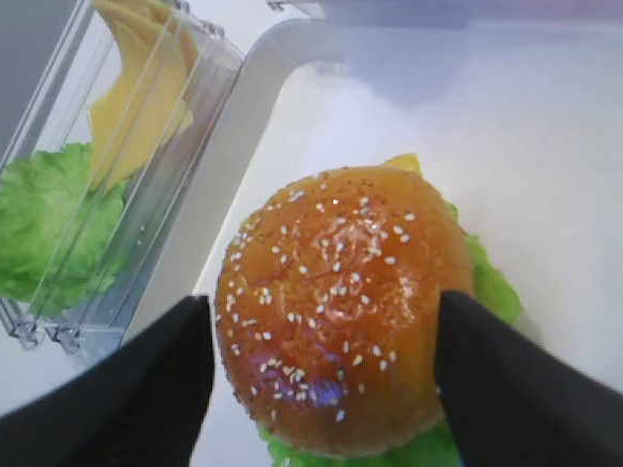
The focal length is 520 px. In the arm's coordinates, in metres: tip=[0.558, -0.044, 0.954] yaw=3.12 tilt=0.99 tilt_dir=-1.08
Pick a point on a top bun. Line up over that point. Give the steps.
Top bun: pixel (335, 275)
Going straight down, the gripper lands at: (359, 361)
Offset right in the picture ~ -0.003 m
Offset up in the picture ~ 0.023 m
Picture right, in the arm's axes = (cos(yaw), sin(yaw)) = (cos(3.12), sin(3.12)) = (-1.000, 0.022)
Picture up, in the arm's axes = (-sin(yaw), cos(yaw)) = (-0.022, -1.000)
Move = offset right * picture right + offset up * picture up = -0.003 * (-1.000, 0.022) + 0.023 * (-0.022, -1.000) = (0.002, -0.023) m
Goal = tip + move = (0.558, -0.044) + (0.002, -0.023) = (0.560, -0.067) m
Length of the move = sqrt(0.002**2 + (-0.023)**2) = 0.023 m
Lined up before the move (within 0.02 m)? 0.023 >= 0.02, so no
